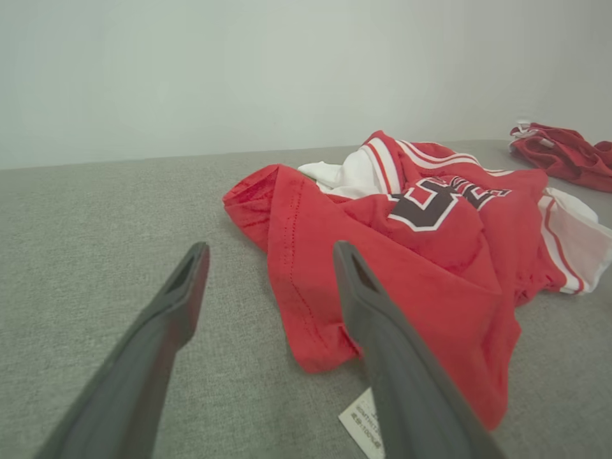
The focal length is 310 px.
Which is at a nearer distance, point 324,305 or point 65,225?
point 324,305

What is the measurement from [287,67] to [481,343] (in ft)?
1.71

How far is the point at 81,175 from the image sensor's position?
0.30 m

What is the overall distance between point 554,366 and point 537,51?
31.48 inches

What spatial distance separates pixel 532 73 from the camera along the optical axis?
75.5cm

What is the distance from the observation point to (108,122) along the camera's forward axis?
46.5 cm

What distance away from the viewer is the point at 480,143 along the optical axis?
561 mm

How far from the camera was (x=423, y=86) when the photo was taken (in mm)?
663

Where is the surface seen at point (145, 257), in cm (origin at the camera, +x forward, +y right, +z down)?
(20.4, -11.3, 2.0)

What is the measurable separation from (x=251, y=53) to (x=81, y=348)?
502 millimetres

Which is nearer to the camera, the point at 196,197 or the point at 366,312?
the point at 366,312

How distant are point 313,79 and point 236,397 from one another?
1.810 ft

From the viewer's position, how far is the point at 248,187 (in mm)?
257

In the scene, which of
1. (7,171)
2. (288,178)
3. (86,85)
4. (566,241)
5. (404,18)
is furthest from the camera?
(404,18)

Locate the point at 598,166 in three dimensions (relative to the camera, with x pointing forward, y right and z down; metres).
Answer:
(0.407, 0.357, -0.078)

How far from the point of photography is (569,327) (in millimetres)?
223

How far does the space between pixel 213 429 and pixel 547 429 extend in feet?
0.57

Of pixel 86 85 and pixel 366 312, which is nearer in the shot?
pixel 366 312

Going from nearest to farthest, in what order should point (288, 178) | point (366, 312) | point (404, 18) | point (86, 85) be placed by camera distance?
point (366, 312)
point (288, 178)
point (86, 85)
point (404, 18)

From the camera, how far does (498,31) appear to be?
0.66 metres

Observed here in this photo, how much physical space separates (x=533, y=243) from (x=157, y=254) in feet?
0.90

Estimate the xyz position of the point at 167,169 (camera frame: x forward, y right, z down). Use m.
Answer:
(0.332, -0.155, -0.068)

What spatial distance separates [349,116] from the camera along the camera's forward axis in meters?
0.63
